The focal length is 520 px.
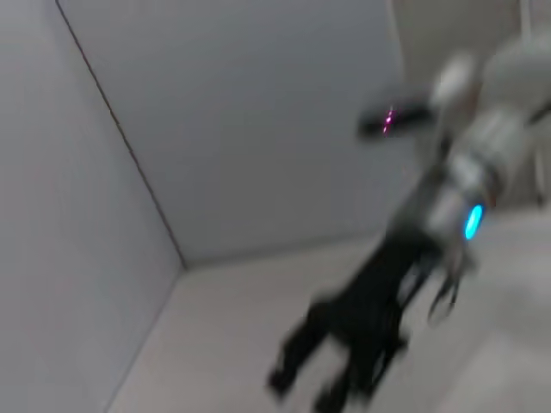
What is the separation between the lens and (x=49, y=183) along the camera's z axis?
1.875ft

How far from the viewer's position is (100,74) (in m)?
0.675

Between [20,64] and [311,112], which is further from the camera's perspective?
[311,112]

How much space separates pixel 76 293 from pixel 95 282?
0.034m

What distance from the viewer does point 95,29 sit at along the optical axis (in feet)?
2.103

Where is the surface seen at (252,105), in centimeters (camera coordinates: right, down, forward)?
(-2.3, -13.5, 68.5)

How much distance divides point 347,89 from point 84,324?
16.74 inches

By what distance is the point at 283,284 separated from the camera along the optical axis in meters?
0.699

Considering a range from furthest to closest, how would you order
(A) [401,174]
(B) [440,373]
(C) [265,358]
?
(A) [401,174], (C) [265,358], (B) [440,373]

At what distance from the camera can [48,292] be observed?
1.839ft

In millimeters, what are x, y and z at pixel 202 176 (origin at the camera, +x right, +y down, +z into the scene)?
(-97, -46, 758)

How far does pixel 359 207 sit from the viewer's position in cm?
76.3

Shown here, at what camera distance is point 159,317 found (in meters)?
0.730

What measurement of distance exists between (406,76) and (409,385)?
360 mm

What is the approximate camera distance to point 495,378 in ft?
1.637

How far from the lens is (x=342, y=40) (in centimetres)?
62.7

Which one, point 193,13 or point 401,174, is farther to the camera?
point 401,174

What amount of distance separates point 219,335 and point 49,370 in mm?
201

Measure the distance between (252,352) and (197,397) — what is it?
3.12 inches

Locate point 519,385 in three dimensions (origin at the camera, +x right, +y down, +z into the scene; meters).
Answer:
(0.229, 0.163, 0.485)

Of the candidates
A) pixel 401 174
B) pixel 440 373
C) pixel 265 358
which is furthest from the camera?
pixel 401 174

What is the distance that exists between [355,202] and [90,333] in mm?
395

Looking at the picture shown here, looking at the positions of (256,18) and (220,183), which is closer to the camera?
(256,18)
